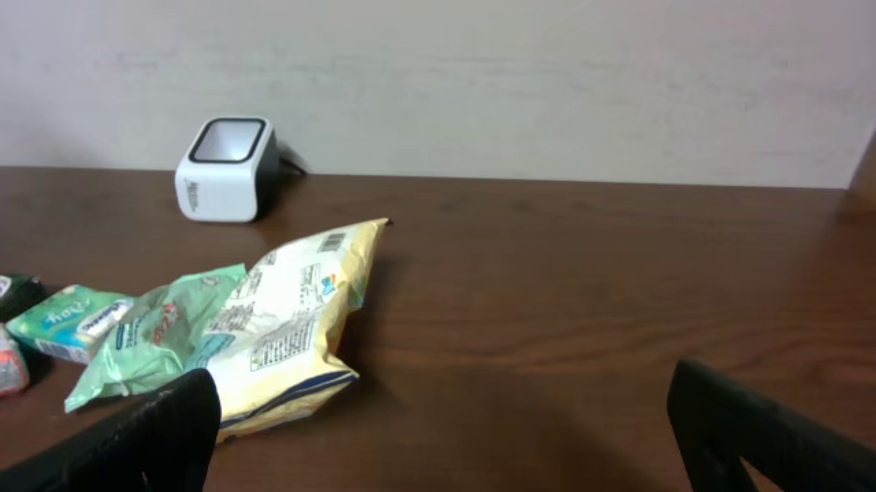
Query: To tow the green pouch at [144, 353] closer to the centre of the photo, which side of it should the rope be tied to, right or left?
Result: right
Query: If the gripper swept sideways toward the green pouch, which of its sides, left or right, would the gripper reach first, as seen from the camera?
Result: right
